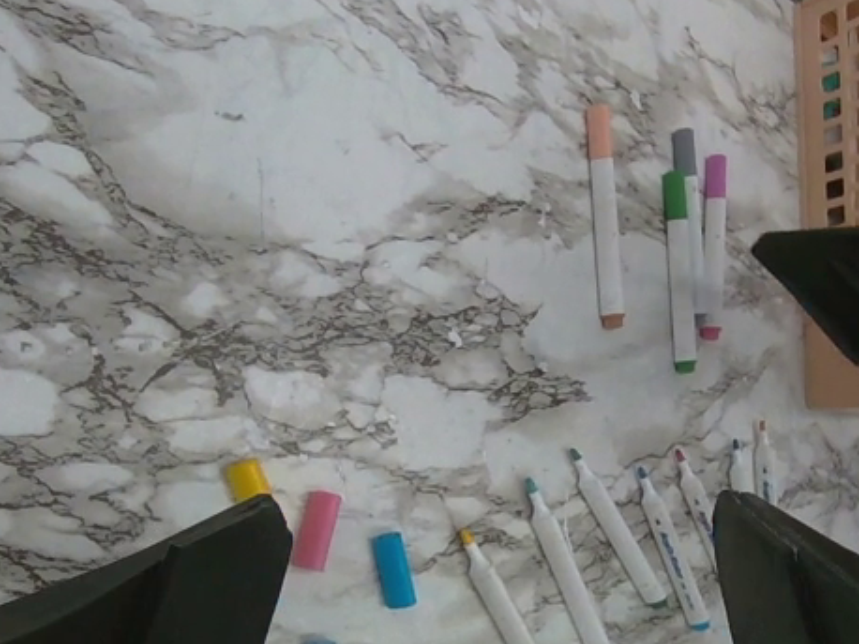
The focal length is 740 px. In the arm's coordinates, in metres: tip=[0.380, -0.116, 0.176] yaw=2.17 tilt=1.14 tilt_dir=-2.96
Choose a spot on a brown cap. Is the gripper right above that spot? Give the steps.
Brown cap: at (599, 115)
Going straight down, the gripper lands at: (222, 505)
Gap right in the picture ≈ 0.188 m
Gap up in the picture ≈ 0.212 m
Picture right, in the arm's axes = (cos(yaw), sin(yaw)) = (cos(2.17), sin(2.17)) = (-0.564, 0.826)
Picture up, in the arm's axes = (-sin(yaw), cos(yaw)) = (-0.826, -0.564)
Move = gap right * picture right + gap up * picture up = 0.188 * (-0.564, 0.826) + 0.212 * (-0.826, -0.564) = (-0.281, 0.036) m
New position = tip + move = (0.380, -0.116) + (-0.281, 0.036) = (0.099, -0.080) m
Distance to move = sqrt((-0.281)^2 + 0.036^2) = 0.283 m
Lined up (within 0.02 m)? 0.283 >= 0.02, so no
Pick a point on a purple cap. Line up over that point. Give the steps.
Purple cap: at (717, 164)
Going straight down, the gripper lands at: (222, 505)
Gap right in the picture ≈ 0.298 m
Gap up in the picture ≈ 0.217 m
Picture right, in the arm's axes = (cos(yaw), sin(yaw)) = (cos(2.17), sin(2.17)) = (-0.564, 0.826)
Picture up, in the arm's axes = (-sin(yaw), cos(yaw)) = (-0.826, -0.564)
Move = gap right * picture right + gap up * picture up = 0.298 * (-0.564, 0.826) + 0.217 * (-0.826, -0.564) = (-0.347, 0.124) m
New position = tip + move = (0.380, -0.116) + (-0.347, 0.124) = (0.033, 0.008) m
Distance to move = sqrt((-0.347)^2 + 0.124^2) = 0.368 m
Lined up already (within 0.02 m)? 0.368 >= 0.02, so no
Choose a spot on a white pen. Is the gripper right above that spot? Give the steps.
White pen: at (591, 633)
Going straight down, the gripper lands at: (222, 505)
Gap right in the picture ≈ 0.185 m
Gap up in the picture ≈ -0.067 m
Picture right, in the arm's axes = (cos(yaw), sin(yaw)) = (cos(2.17), sin(2.17)) = (-0.564, 0.826)
Picture up, in the arm's axes = (-sin(yaw), cos(yaw)) = (-0.826, -0.564)
Move = gap right * picture right + gap up * picture up = 0.185 * (-0.564, 0.826) + (-0.067) * (-0.826, -0.564) = (-0.049, 0.191) m
New position = tip + move = (0.380, -0.116) + (-0.049, 0.191) = (0.331, 0.075) m
Distance to move = sqrt((-0.049)^2 + 0.191^2) = 0.197 m
Lined up (within 0.02 m)? 0.197 >= 0.02, so no
